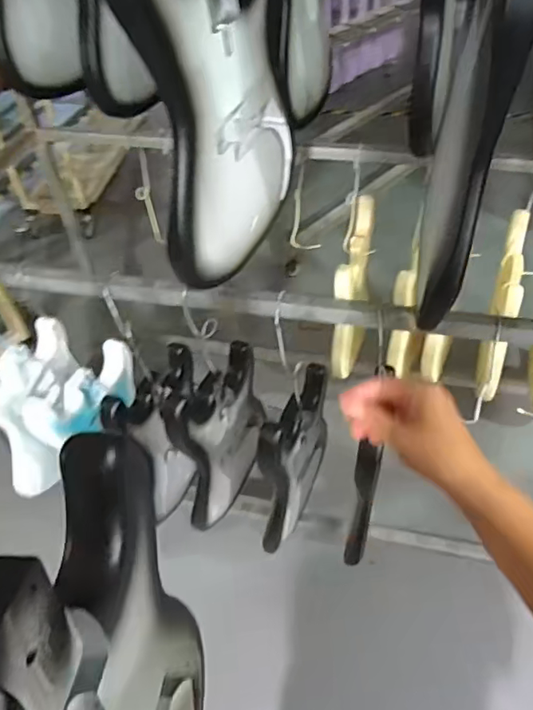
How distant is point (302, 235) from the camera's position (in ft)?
7.116

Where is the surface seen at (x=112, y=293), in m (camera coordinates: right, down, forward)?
(-0.259, -0.105, 0.926)

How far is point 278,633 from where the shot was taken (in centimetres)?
123.3

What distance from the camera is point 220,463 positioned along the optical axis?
1.173m

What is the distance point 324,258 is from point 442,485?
72.15 inches

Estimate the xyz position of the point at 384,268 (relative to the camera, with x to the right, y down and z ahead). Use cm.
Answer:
(50.2, -36.6, 224.5)

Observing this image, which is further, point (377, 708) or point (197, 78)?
point (377, 708)

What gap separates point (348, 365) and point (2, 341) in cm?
114.4

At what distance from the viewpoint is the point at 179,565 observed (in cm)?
125.9

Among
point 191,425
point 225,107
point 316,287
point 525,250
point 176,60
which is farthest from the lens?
point 316,287

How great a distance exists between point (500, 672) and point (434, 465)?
95.9 centimetres

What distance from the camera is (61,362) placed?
130.7cm

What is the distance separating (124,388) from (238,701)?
72.3cm

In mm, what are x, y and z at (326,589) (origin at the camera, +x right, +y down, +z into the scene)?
(142, 546, 1256)

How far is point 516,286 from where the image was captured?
124.3cm

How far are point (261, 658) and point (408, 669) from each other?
1.060ft

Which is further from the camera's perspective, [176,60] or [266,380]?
[266,380]

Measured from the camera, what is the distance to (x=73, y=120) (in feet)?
7.285

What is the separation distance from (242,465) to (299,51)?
2.944ft

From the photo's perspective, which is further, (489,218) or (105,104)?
(489,218)

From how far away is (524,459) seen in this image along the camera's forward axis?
5.079 ft

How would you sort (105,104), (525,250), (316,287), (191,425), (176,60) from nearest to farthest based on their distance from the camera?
(176,60) < (191,425) < (105,104) < (525,250) < (316,287)

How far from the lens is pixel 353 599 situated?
1240 mm
